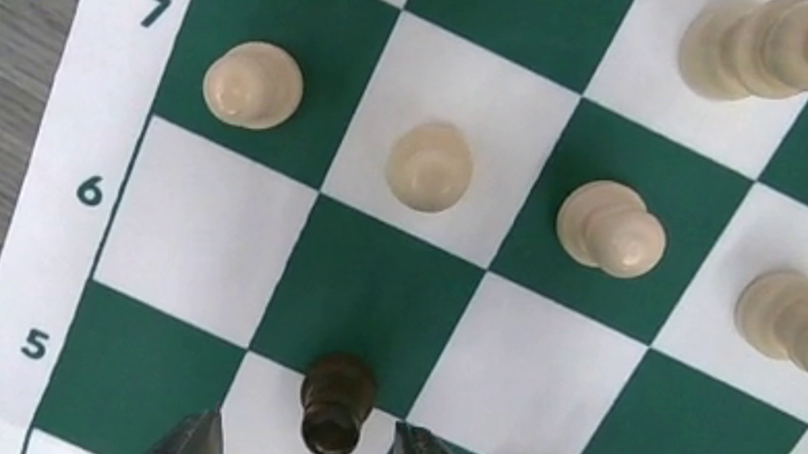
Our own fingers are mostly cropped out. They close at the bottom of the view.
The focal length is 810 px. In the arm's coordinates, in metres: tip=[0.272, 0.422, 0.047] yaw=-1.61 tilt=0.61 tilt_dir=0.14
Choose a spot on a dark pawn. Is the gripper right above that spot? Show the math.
Dark pawn: pixel (336, 409)
Going straight down, the gripper lands at: (303, 441)
Error right in the picture ≈ 0.006 m
Error up in the picture ≈ 0.005 m
Picture right, in the arm's axes = (cos(yaw), sin(yaw)) = (cos(-1.61), sin(-1.61)) = (-0.039, -0.999)
Picture up, in the arm's axes = (-sin(yaw), cos(yaw)) = (0.999, -0.039)
Move = error right × picture right + error up × picture up = 0.006 × (-0.039, -0.999) + 0.005 × (0.999, -0.039) = (0.005, -0.006) m
Goal = tip + move = (0.272, 0.422) + (0.005, -0.006) = (0.277, 0.416) m
Length of the move = √(0.005² + (-0.006)²) = 0.008 m
Lined up (within 0.02 m)? 0.008 < 0.02, so yes
